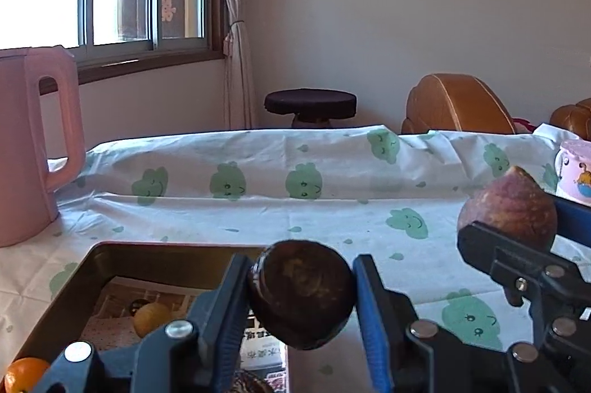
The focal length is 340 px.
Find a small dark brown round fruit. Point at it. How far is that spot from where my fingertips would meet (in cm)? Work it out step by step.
Where the fingertips would meet: at (301, 267), depth: about 13.1 cm
Small dark brown round fruit: at (300, 283), depth: about 10.3 cm
Forward = object depth - fingertip depth = 10.3 - 13.1 = -2.8 cm
Right of the fingertips: about 0.0 cm
Down from the fingertips: about -0.2 cm
Distance = sqrt(forward^2 + right^2 + down^2) = sqrt((-2.8)^2 + 0.0^2 + (-0.2)^2) = 2.8 cm
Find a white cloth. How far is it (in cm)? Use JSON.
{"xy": [369, 190], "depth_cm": 41.5}
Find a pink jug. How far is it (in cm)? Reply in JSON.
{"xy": [7, 184], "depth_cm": 26.9}
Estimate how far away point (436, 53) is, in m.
2.246
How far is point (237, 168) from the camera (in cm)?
41.1
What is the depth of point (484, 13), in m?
2.046
